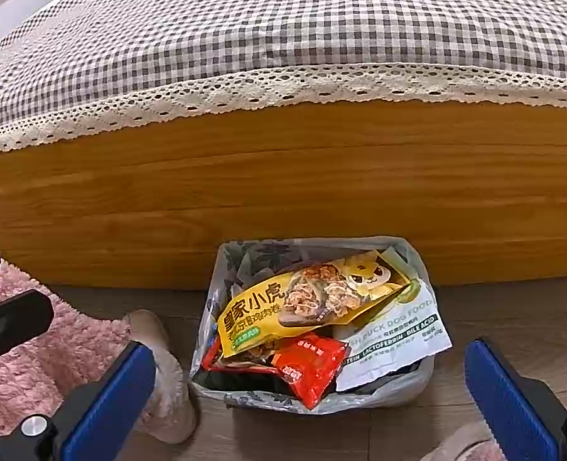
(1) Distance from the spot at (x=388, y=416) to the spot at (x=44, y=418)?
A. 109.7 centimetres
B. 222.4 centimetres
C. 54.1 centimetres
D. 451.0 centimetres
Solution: C. 54.1 centimetres
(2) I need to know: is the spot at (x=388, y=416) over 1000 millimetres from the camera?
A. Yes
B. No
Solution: B. No
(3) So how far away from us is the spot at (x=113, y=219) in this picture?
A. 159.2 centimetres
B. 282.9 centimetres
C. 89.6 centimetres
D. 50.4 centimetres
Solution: D. 50.4 centimetres
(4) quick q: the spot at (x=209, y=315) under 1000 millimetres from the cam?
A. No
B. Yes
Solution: B. Yes
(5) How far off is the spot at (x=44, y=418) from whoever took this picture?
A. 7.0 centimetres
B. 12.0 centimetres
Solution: A. 7.0 centimetres
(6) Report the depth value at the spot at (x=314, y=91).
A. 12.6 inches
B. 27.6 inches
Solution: A. 12.6 inches
